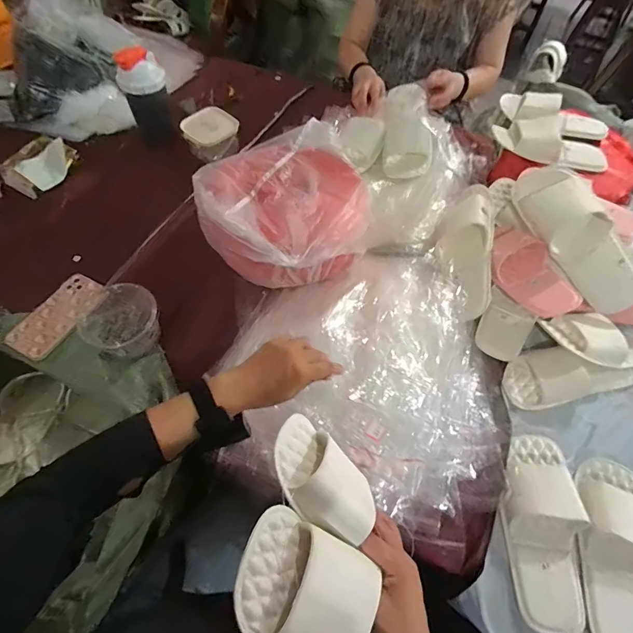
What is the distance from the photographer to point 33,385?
655mm

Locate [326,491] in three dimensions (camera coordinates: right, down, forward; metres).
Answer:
(0.009, 0.160, 0.350)

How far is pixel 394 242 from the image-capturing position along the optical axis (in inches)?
29.35

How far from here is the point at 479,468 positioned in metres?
0.559

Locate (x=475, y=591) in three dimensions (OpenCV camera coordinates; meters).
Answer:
(0.205, 0.354, 0.491)

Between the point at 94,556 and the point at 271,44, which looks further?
the point at 271,44

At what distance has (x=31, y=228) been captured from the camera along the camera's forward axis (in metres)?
0.804

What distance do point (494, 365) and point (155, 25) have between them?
1853 millimetres

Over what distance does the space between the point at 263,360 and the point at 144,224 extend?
27.19 inches

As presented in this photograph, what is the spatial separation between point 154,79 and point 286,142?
0.296 meters

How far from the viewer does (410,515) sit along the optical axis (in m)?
0.526

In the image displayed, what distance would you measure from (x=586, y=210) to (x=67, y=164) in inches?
38.55

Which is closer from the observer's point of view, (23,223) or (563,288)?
(563,288)

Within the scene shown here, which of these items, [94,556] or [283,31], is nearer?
[94,556]

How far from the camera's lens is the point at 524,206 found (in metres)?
0.661

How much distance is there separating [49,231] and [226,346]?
533 millimetres

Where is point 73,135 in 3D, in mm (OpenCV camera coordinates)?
(-576, -428, 904)

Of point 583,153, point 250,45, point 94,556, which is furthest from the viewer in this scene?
point 250,45

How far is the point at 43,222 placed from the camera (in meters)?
0.810

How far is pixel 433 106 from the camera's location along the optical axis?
2.904 ft

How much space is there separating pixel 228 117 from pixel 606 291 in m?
0.807

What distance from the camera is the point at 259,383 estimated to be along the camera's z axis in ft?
1.437

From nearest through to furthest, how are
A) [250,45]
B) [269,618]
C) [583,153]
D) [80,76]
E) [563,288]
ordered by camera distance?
1. [269,618]
2. [563,288]
3. [583,153]
4. [80,76]
5. [250,45]
